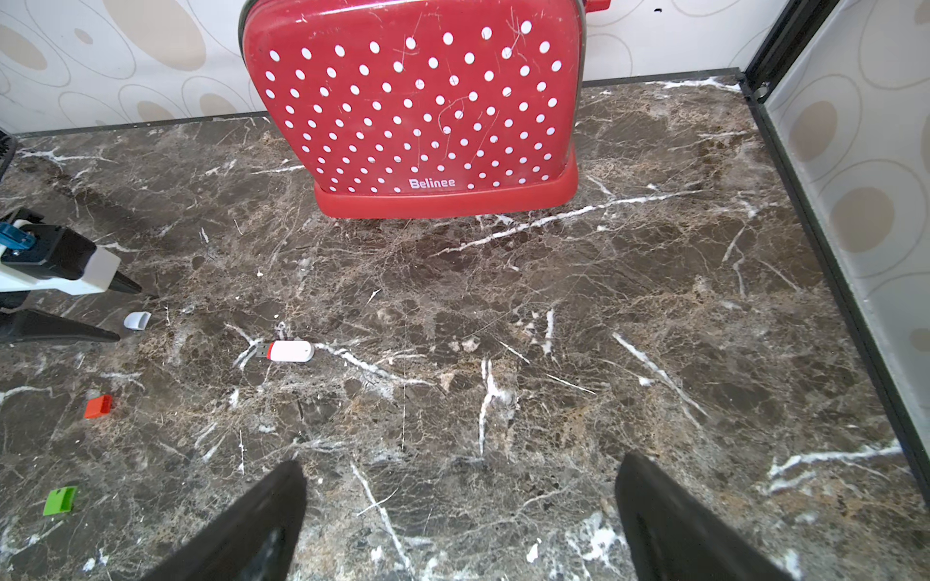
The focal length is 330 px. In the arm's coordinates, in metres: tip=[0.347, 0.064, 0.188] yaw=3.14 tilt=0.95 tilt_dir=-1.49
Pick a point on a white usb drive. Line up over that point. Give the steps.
White usb drive: at (288, 351)
Going straight down, the gripper lands at: (492, 472)
Error right in the image ≈ -0.187 m
Error up in the image ≈ 0.092 m
Image right, in the arm's axes = (cos(yaw), sin(yaw)) = (cos(3.14), sin(3.14)) = (-1.000, 0.002)
Image up, in the arm's axes = (-sin(yaw), cos(yaw)) = (-0.002, -1.000)
Move = error right * image right + error up * image up = -0.187 * (-1.000, 0.002) + 0.092 * (-0.002, -1.000) = (0.187, -0.092) m
Goal = tip + move = (0.347, 0.064) + (0.187, -0.092) = (0.534, -0.028) m
Distance to move = sqrt(0.187^2 + (-0.092)^2) = 0.208 m
Lined up before the move (within 0.02 m)? 0.208 >= 0.02, so no
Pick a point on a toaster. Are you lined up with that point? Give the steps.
Toaster: at (417, 111)
Going straight down, the gripper lands at: (492, 472)
Error right in the image ≈ -0.043 m
Error up in the image ≈ 0.222 m
Image right, in the arm's axes = (cos(yaw), sin(yaw)) = (cos(3.14), sin(3.14)) = (-1.000, 0.002)
Image up, in the arm's axes = (-sin(yaw), cos(yaw)) = (-0.002, -1.000)
Move = error right * image right + error up * image up = -0.043 * (-1.000, 0.002) + 0.222 * (-0.002, -1.000) = (0.043, -0.222) m
Goal = tip + move = (0.347, 0.064) + (0.043, -0.222) = (0.390, -0.158) m
Distance to move = sqrt(0.043^2 + (-0.222)^2) = 0.226 m
Lined up (within 0.02 m)? 0.226 >= 0.02, so no
